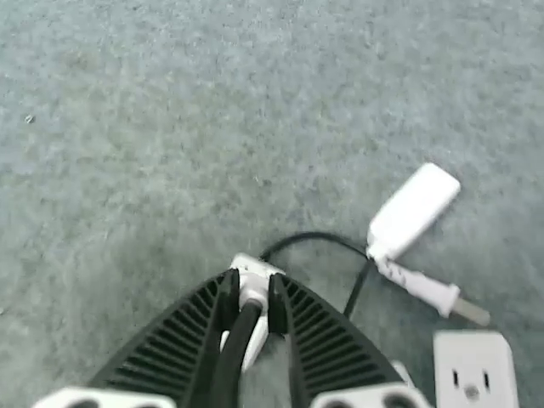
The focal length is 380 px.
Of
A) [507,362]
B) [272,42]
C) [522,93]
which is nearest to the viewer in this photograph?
[507,362]

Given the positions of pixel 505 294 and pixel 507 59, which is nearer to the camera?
pixel 505 294

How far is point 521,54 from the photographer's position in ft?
0.802

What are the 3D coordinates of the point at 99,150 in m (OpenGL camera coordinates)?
(-0.118, 0.036, -0.252)

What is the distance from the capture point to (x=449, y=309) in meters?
0.191

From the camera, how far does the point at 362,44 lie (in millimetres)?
259

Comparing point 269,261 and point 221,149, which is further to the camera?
point 221,149

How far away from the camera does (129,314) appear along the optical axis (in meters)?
0.215

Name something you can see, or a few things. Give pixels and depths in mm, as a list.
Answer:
- loose white plug (414, 212): 193 mm
- white two-prong plug (252, 283): 126 mm
- white outlet socket (476, 370): 170 mm

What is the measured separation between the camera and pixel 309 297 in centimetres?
11.0

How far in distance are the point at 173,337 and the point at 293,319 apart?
0.102 ft

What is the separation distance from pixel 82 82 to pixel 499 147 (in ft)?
0.913

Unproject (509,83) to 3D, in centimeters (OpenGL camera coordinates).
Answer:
(14.2, 7.5, -23.8)

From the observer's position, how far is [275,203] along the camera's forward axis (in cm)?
22.7

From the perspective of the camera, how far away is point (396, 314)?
0.201m

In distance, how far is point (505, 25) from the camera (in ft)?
0.831

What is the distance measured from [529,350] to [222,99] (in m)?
0.225

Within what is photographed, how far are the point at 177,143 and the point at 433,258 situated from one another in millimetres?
169
